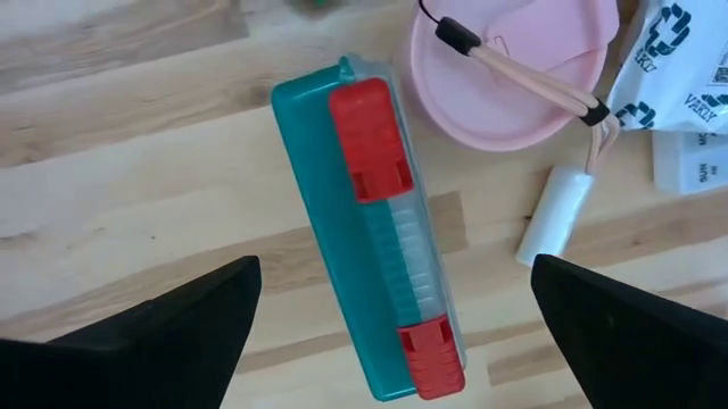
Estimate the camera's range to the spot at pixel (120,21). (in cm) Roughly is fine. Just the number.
23

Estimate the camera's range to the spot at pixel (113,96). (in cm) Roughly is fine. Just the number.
24

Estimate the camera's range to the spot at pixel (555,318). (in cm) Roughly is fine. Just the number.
10

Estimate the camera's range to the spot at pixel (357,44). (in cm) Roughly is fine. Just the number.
24

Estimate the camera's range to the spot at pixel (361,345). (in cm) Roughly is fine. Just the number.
16

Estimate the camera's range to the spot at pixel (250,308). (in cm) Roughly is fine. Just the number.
10

